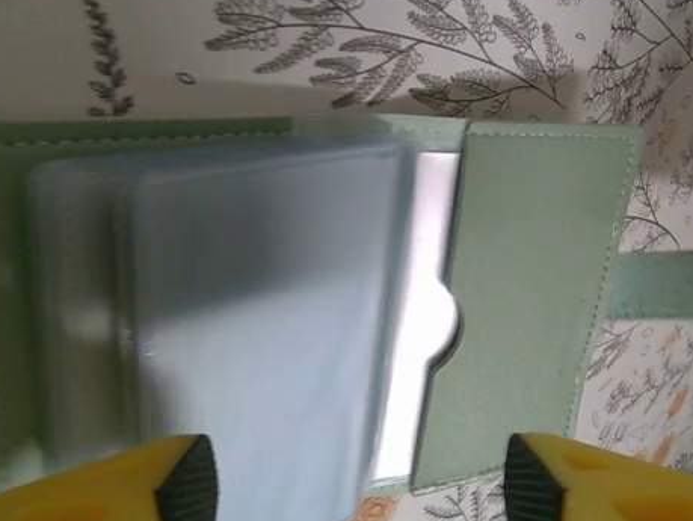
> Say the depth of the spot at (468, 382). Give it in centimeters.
16.4
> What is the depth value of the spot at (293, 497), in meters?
0.128
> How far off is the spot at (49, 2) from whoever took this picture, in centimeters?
8.2
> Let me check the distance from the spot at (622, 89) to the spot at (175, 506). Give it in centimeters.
17.7
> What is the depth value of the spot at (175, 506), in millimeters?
76
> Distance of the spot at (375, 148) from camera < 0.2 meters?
yes
